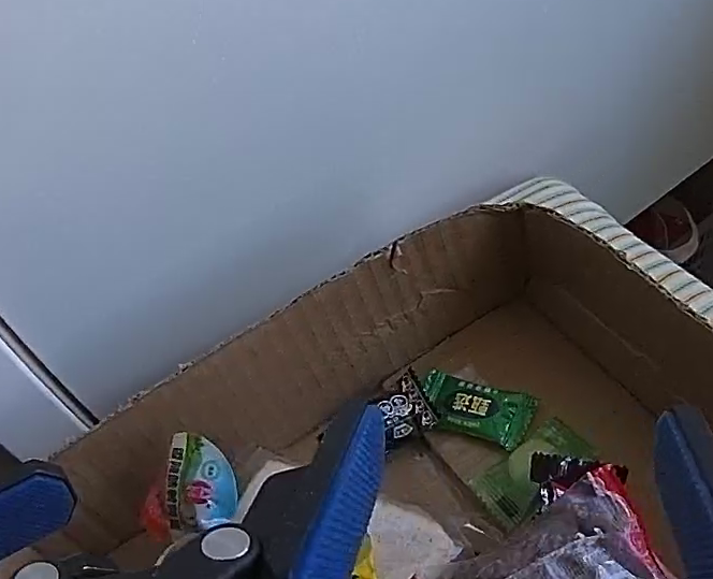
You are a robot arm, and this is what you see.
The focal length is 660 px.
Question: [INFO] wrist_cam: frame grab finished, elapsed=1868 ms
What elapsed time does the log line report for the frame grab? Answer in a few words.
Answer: 1868 ms

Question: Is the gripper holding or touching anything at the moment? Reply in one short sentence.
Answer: The gripper doesn't appear to be holding anything.

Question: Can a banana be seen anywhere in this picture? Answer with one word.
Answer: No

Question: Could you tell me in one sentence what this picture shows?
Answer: Blue-tipped gripper fingers reach over an open cardboard box containing several colourful wrapped snacks, beside a plain pale surface.

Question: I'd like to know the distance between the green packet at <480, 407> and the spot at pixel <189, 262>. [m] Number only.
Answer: 0.145

